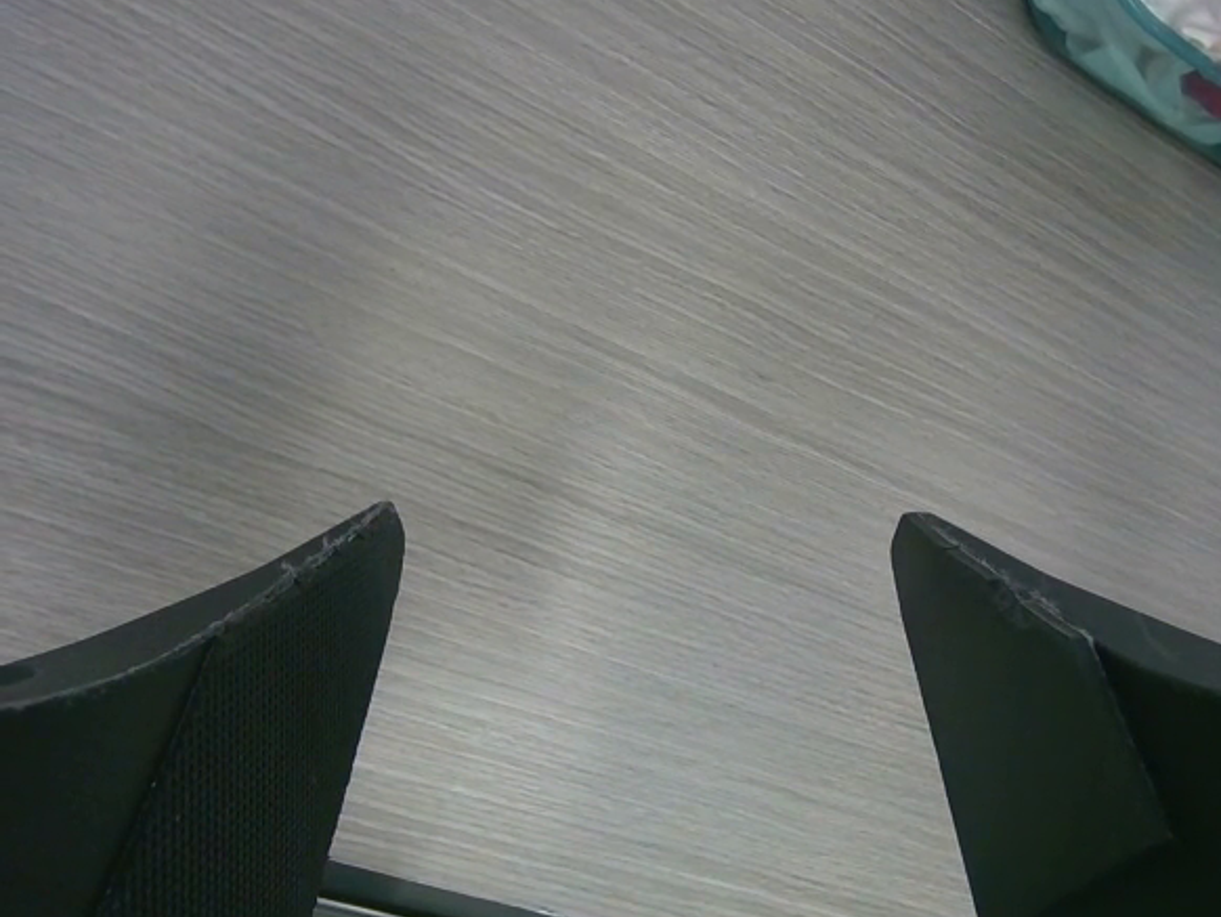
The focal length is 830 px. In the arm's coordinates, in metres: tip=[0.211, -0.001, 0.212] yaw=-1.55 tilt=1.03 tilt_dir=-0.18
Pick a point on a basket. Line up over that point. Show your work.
Basket: at (1144, 74)
Where the gripper would land: (500, 524)
Gap right in the image ~ 0.326 m
Gap up in the image ~ 0.237 m
Image right, in the arm's axes = (cos(yaw), sin(yaw)) = (cos(-1.55), sin(-1.55)) = (0.021, -1.000)
Image up, in the arm's axes = (-sin(yaw), cos(yaw)) = (1.000, 0.021)
Move = gap right * image right + gap up * image up = 0.326 * (0.021, -1.000) + 0.237 * (1.000, 0.021) = (0.244, -0.321) m
New position = tip + move = (0.211, -0.001) + (0.244, -0.321) = (0.455, -0.322) m
Length of the move = sqrt(0.244**2 + (-0.321)**2) = 0.403 m
Already lined up (within 0.02 m)? 0.403 >= 0.02, so no
